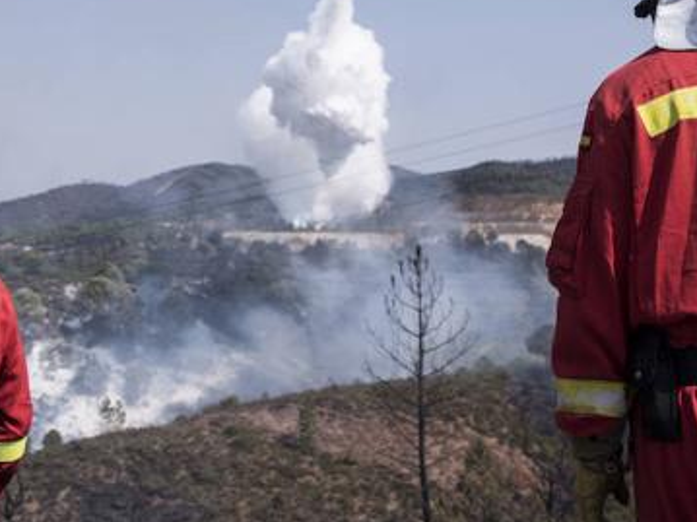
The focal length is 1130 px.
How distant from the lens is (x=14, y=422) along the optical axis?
3.78 m

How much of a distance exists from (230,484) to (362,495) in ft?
8.46

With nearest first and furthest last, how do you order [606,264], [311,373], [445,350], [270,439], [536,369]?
[606,264] → [270,439] → [536,369] → [445,350] → [311,373]

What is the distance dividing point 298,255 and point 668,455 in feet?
227

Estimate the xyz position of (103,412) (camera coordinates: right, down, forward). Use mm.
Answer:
(-8698, 5380, 40276)

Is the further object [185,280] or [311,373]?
[185,280]

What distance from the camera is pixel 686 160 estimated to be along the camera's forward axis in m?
2.58

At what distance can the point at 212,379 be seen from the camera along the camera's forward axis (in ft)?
169

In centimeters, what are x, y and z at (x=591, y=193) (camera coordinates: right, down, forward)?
(56, -16, 265)

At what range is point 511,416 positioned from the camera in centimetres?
2596

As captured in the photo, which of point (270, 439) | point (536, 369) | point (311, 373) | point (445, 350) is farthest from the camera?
point (311, 373)

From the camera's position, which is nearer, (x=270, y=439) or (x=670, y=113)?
(x=670, y=113)

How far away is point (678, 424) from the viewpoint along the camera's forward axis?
2541mm

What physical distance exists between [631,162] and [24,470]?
21.8 meters

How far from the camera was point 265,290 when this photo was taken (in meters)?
62.1

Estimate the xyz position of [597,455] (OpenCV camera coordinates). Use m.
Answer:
(0.58, 0.45, 2.70)

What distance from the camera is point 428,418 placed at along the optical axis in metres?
25.3

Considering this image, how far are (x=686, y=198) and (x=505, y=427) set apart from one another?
23.3m

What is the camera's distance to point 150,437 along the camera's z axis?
24764 mm

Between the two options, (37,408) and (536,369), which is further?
(37,408)

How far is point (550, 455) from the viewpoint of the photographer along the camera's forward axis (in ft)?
79.0

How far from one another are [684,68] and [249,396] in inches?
1823

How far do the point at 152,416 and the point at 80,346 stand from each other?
392 inches
